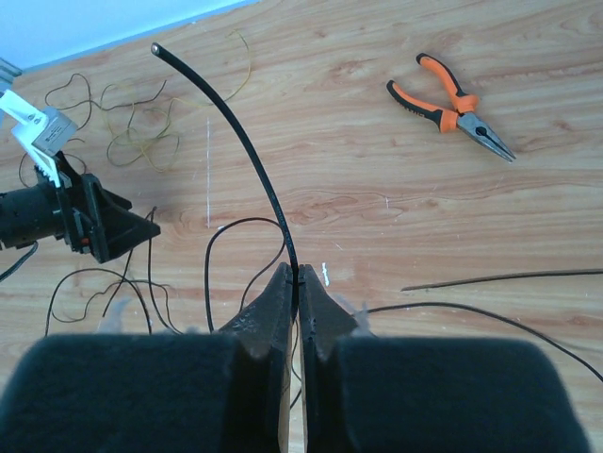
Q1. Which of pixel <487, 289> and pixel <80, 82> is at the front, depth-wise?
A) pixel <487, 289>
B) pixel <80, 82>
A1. A

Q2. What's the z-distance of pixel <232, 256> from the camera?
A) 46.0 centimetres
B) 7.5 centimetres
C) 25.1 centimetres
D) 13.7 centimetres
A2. A

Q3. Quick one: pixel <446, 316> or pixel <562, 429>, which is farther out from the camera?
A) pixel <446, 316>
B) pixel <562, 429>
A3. A

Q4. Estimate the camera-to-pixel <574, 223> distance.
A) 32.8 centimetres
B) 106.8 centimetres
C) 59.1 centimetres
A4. A

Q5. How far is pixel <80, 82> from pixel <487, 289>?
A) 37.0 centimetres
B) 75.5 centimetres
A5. B

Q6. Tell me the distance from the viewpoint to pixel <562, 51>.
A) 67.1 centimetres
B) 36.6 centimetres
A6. B

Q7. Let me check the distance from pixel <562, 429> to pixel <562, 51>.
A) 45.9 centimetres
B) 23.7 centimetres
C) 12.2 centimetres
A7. A

